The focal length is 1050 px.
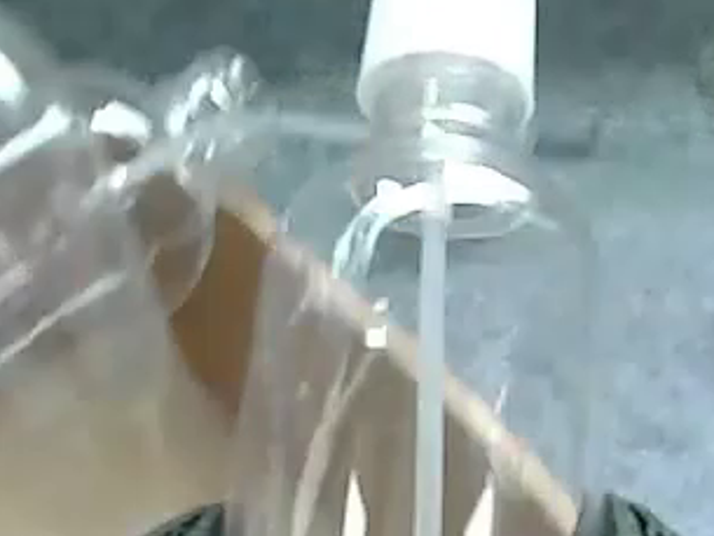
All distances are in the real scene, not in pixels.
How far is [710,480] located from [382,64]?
0.119 meters

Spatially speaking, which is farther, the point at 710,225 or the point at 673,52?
the point at 673,52

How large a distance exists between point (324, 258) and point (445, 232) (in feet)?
0.045

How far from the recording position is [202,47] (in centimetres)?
30.0

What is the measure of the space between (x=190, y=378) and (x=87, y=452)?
2.4 centimetres

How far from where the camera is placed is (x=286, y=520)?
10.6cm

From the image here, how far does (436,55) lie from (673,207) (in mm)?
164

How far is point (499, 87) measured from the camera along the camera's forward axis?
0.129m

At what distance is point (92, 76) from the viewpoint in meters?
0.282

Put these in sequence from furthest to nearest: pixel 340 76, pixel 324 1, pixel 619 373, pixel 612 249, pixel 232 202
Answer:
pixel 324 1 > pixel 340 76 > pixel 612 249 > pixel 619 373 > pixel 232 202

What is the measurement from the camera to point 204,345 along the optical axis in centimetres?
19.4

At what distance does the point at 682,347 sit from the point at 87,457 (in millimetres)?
130

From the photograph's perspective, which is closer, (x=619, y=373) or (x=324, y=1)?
(x=619, y=373)

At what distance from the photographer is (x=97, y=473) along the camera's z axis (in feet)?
0.603

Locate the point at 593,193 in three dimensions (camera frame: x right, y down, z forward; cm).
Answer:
(6.2, -2.0, 27.5)

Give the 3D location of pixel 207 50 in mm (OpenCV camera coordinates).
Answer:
(-41, -60, 300)

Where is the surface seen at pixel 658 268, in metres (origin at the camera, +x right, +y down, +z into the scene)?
(0.074, 0.000, 0.255)

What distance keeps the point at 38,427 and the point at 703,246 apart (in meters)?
0.165

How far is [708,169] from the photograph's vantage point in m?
0.290

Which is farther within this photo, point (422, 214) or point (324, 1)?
point (324, 1)

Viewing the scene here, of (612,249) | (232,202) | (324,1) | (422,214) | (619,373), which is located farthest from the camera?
(324,1)

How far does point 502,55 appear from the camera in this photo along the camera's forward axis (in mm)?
130

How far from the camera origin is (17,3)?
0.304 m
